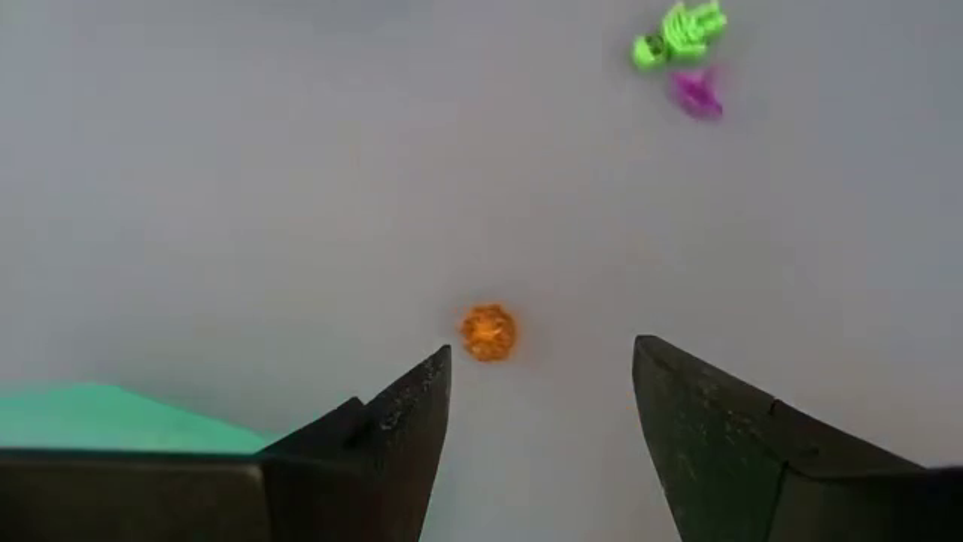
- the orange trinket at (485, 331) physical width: 22 mm
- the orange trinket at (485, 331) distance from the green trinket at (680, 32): 136 mm
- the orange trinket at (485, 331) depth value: 193 mm
